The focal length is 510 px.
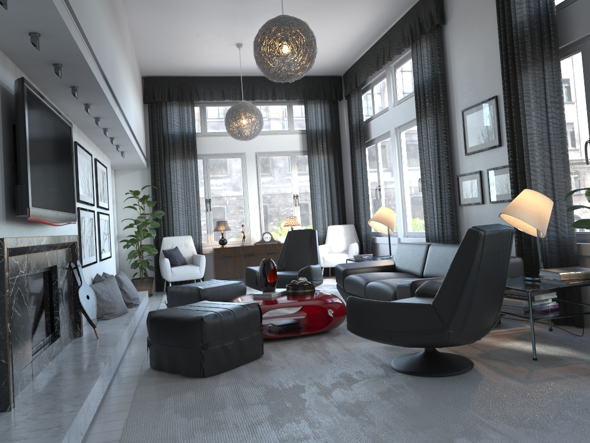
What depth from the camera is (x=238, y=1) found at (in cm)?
547

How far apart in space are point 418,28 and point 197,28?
2590mm

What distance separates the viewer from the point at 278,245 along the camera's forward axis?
7.76 metres

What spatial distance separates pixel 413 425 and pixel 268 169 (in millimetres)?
6382

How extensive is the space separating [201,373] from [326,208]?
216 inches

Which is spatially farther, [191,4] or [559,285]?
[191,4]

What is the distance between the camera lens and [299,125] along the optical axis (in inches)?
333

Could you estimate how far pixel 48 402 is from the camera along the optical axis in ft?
7.70

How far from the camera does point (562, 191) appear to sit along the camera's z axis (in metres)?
3.79

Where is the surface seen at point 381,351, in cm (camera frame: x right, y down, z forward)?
(57, 99, 337)

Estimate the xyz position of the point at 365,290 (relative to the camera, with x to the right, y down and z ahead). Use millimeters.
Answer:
(621, 793, 4530)

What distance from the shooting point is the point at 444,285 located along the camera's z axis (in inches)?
104

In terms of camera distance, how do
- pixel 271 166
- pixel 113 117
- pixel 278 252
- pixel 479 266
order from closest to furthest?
1. pixel 479 266
2. pixel 113 117
3. pixel 278 252
4. pixel 271 166

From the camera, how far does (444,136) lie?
5453mm

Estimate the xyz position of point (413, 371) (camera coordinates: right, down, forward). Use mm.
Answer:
(665, 950, 2853)

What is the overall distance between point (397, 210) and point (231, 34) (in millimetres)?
3155

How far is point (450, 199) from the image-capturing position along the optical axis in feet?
17.7

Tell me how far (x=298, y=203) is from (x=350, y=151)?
3.95 ft

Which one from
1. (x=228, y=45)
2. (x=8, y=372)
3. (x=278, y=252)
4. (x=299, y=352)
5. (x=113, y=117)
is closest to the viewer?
(x=8, y=372)

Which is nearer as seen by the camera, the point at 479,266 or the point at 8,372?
the point at 8,372

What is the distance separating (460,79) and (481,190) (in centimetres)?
118

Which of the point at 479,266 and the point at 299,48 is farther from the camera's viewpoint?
the point at 299,48

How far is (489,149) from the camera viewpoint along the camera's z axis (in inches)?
189
